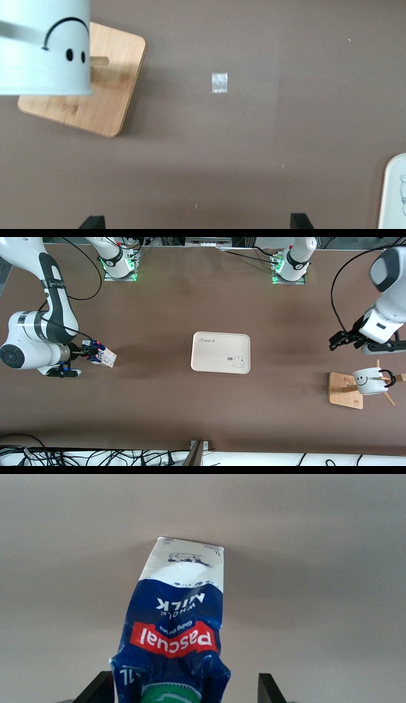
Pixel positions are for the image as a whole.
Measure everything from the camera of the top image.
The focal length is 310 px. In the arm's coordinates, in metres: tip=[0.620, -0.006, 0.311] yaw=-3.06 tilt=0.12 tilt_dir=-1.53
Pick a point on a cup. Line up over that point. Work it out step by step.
Cup: at (19, 26)
Spot straight below the gripper: (212, 149)
Offset right in the image ~ -0.119 m
Offset up in the image ~ 0.115 m
Image right, in the arm's axes = (cos(yaw), sin(yaw)) = (cos(-3.06), sin(-3.06)) = (-0.997, -0.082)
Image up, in the arm's axes = (-sin(yaw), cos(yaw)) = (0.082, -0.997)
Move = offset right * image right + offset up * image up = -0.119 * (-0.997, -0.082) + 0.115 * (0.082, -0.997) = (0.128, -0.105) m
New position = tip + move = (0.620, -0.006) + (0.128, -0.105) = (0.748, -0.111) m
Distance to move = sqrt(0.128**2 + (-0.105)**2) = 0.166 m
Lined up already (within 0.02 m)? 0.166 >= 0.02, so no
